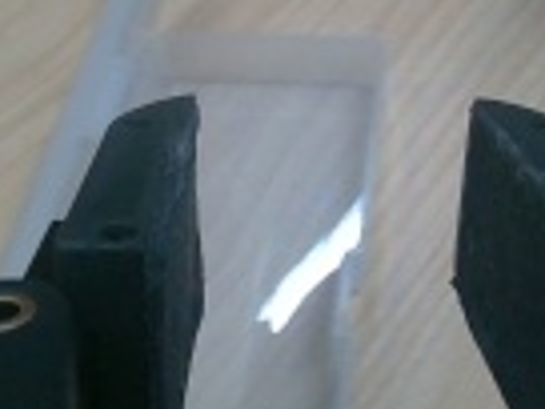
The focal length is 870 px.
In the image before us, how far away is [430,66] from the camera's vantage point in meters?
0.268

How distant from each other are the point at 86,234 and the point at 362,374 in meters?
0.147

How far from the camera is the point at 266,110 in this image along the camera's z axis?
265 mm

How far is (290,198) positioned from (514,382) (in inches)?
6.20

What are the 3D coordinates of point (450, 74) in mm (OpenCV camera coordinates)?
(54, -40, 265)

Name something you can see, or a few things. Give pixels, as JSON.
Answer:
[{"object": "clear plastic sleeve", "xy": [254, 266]}]

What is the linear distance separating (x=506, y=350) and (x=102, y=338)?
43 mm

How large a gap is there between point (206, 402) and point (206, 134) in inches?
3.33

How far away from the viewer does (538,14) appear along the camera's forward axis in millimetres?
275

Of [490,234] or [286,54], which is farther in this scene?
[286,54]

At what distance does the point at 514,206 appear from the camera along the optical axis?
0.090 meters

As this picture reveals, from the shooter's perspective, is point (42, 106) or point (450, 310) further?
point (42, 106)

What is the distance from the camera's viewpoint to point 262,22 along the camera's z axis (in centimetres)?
28.8

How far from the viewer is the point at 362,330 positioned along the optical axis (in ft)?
0.723

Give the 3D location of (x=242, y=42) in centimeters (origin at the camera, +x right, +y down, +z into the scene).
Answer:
(-1.0, -5.2, 27.6)

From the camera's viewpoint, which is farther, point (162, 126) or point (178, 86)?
point (178, 86)

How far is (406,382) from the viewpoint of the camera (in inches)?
8.32

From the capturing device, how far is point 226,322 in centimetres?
22.6
